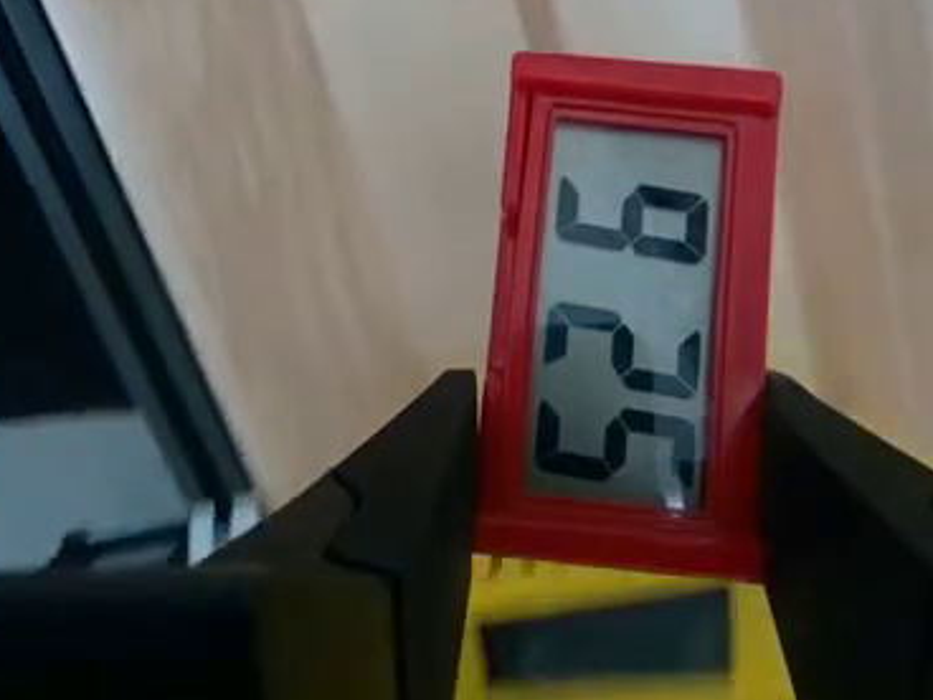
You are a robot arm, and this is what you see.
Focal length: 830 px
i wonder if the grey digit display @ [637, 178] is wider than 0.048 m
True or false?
false
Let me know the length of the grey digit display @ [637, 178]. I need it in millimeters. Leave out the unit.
43
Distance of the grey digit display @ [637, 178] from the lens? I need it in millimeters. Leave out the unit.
96
